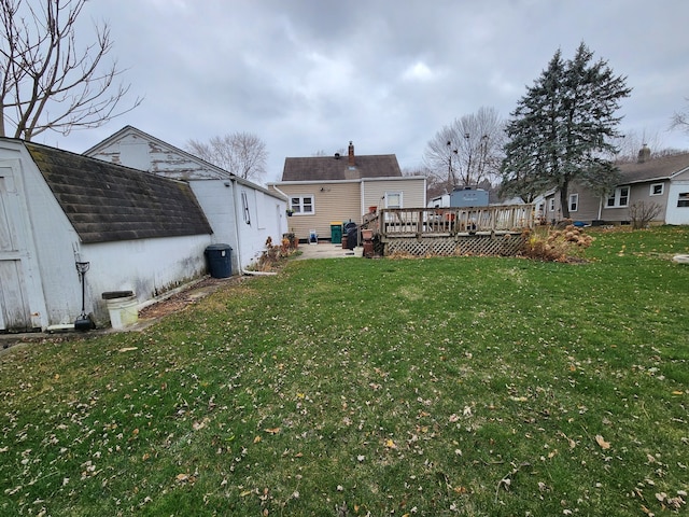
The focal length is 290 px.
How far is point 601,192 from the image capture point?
64.7 feet

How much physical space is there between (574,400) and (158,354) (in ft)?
15.4

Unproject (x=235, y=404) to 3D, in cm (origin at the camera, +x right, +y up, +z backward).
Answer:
(-106, -141, -276)

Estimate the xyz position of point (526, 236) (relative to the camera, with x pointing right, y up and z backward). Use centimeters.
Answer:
(653, 79, -1023)

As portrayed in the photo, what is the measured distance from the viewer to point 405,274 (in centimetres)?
771

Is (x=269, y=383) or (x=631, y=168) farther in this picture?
(x=631, y=168)

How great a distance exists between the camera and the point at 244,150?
3825 centimetres

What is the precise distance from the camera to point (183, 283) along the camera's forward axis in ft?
23.9

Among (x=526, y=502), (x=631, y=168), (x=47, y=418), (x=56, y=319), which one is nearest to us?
(x=526, y=502)

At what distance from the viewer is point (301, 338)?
4141mm

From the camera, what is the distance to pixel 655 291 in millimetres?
5504

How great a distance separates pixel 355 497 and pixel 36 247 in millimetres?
5701

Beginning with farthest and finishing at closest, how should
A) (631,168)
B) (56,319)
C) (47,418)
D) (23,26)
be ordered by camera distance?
1. (631,168)
2. (23,26)
3. (56,319)
4. (47,418)

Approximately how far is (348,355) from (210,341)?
6.67 ft

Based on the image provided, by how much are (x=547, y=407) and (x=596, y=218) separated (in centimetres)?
2645

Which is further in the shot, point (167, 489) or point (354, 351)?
point (354, 351)

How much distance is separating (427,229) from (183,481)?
10243 mm

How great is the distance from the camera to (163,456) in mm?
2166

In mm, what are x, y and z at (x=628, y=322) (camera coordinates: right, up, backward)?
(4154, -938, -4184)

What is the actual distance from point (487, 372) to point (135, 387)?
12.5ft

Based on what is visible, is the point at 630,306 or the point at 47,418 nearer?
the point at 47,418

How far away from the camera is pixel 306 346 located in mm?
3910

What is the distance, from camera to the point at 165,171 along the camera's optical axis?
874 centimetres
